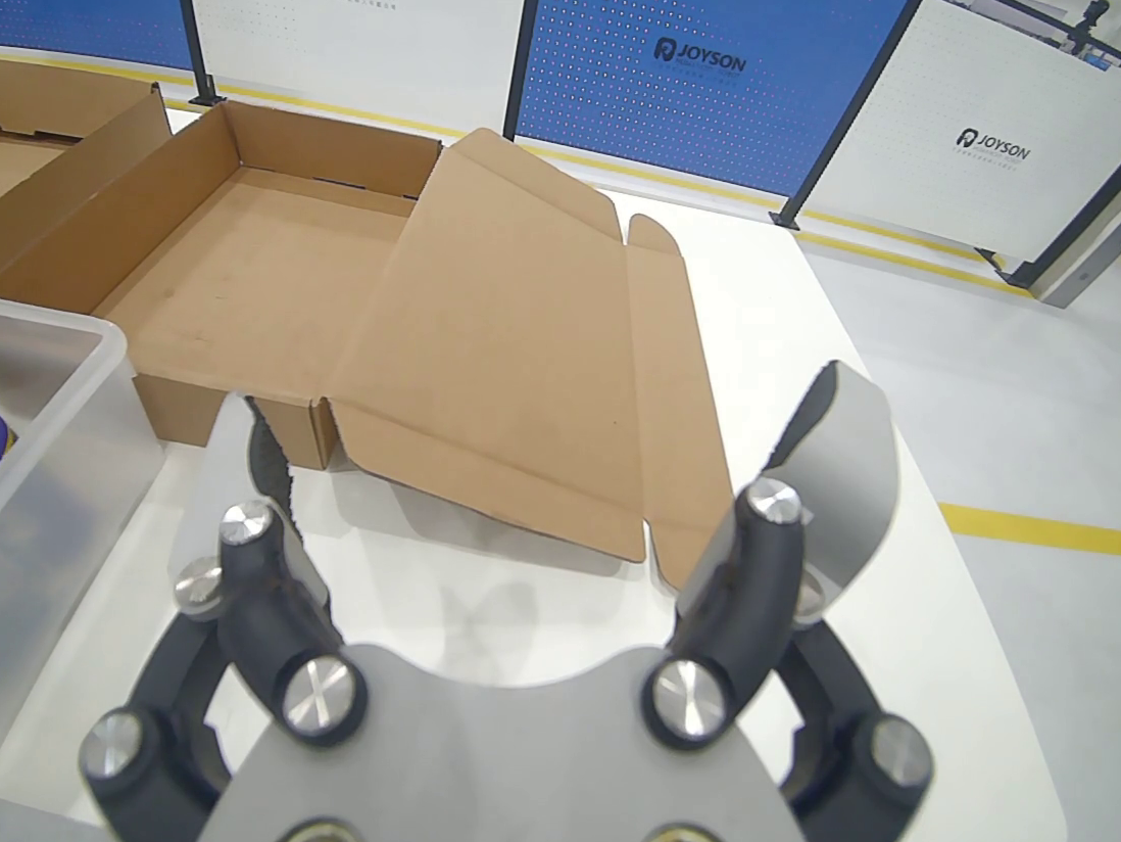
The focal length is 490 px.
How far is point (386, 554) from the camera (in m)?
0.268
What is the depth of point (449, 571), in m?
0.268
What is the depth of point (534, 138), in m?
2.376
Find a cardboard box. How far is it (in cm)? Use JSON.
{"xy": [460, 320], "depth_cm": 32.3}
